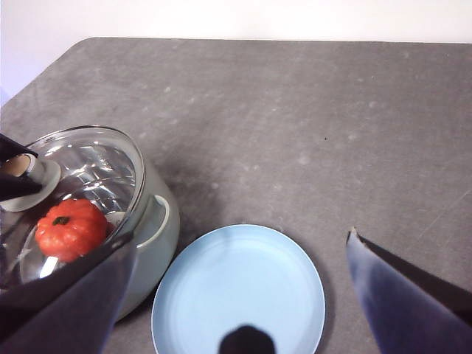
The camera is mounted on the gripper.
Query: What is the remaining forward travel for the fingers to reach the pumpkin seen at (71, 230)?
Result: Around 22.4 cm forward.
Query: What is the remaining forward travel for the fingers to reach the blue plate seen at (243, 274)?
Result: Around 23.1 cm forward.
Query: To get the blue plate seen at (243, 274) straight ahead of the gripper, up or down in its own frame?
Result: Go down.
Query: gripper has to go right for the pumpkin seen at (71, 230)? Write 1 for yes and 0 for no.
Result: 0
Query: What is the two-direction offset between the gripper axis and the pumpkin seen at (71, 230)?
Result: Shift 19.8 cm left and 12.7 cm down.
